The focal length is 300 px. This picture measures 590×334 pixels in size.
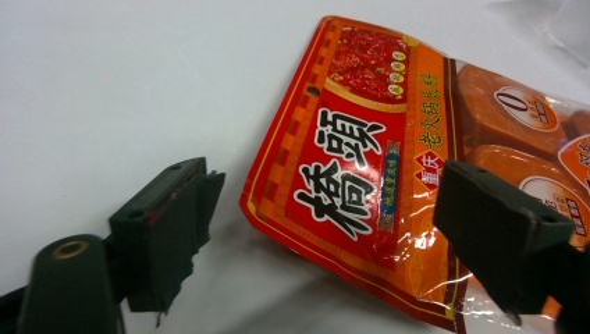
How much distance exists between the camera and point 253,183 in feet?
0.366

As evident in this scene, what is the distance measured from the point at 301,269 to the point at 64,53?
15.4 centimetres

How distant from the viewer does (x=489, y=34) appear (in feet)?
0.880

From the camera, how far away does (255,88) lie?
16.5 cm

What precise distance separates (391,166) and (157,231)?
0.103 meters

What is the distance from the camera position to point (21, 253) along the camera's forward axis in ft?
0.320

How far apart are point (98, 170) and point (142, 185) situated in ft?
0.060

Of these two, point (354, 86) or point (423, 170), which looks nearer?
point (423, 170)

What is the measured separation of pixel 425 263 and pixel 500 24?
0.287m

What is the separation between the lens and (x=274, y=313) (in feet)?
0.344

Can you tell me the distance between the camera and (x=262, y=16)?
0.672 feet

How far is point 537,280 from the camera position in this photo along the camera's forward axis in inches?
2.55

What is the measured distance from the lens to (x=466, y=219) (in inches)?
3.21

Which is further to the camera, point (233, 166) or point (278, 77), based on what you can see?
point (278, 77)

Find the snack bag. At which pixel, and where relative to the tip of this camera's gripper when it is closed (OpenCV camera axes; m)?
(388,173), offset (0.031, 0.001, 0.022)

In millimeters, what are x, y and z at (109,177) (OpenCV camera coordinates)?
(-73, 4, 118)

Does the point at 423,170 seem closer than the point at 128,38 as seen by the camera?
Yes

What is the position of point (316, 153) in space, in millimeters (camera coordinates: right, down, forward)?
(9, -6, 131)
